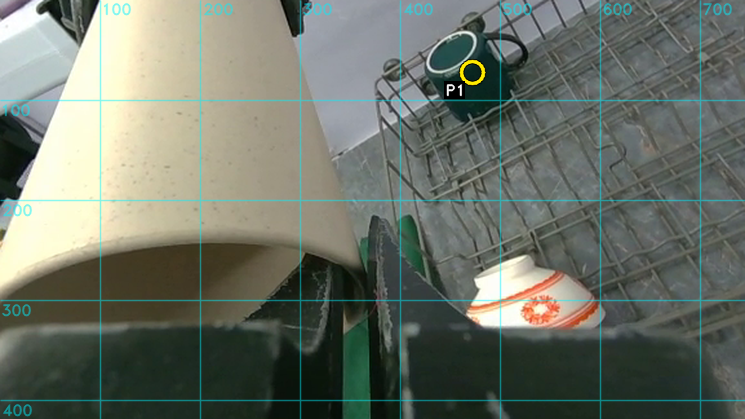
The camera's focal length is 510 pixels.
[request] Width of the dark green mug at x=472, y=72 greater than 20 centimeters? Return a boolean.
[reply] False
